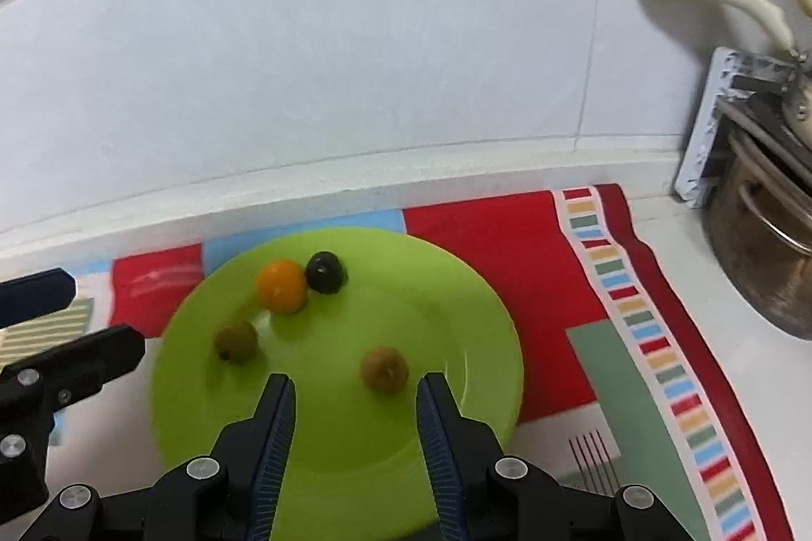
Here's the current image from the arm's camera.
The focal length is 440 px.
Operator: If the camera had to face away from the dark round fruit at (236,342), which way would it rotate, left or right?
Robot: right
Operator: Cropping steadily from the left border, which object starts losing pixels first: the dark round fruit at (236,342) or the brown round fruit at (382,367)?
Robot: the dark round fruit
